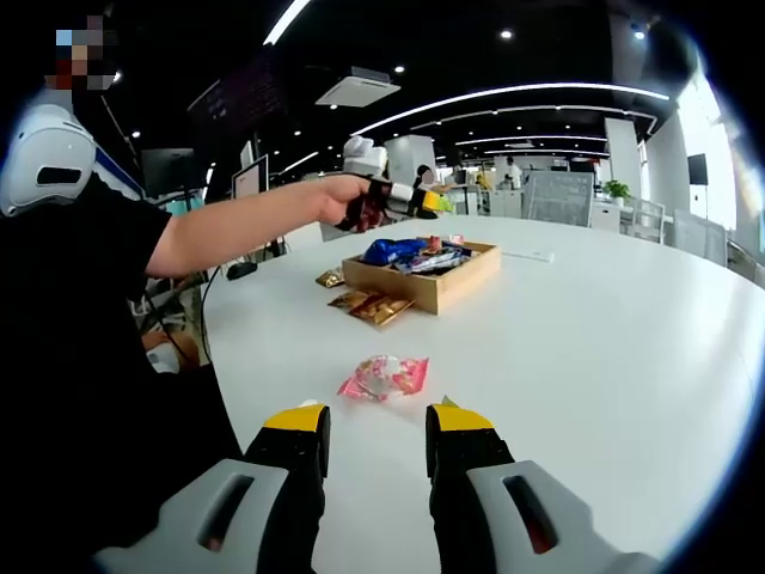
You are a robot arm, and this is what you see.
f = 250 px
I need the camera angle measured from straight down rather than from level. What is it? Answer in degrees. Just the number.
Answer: 69
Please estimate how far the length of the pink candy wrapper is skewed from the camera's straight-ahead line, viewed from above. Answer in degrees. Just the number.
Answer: 88
